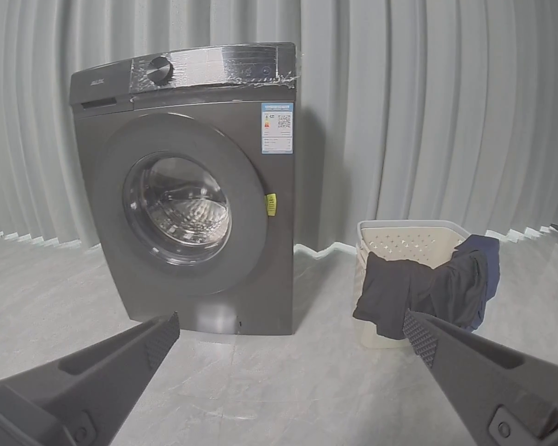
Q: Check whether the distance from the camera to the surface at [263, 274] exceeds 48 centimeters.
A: yes
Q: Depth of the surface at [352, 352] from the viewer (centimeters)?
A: 71.2 centimeters
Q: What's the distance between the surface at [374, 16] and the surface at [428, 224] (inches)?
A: 35.3 inches
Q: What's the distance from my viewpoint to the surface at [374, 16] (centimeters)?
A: 75.7 centimeters
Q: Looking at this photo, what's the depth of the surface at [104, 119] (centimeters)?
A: 48.4 centimeters
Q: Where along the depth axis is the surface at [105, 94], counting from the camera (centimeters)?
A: 44.8 centimeters
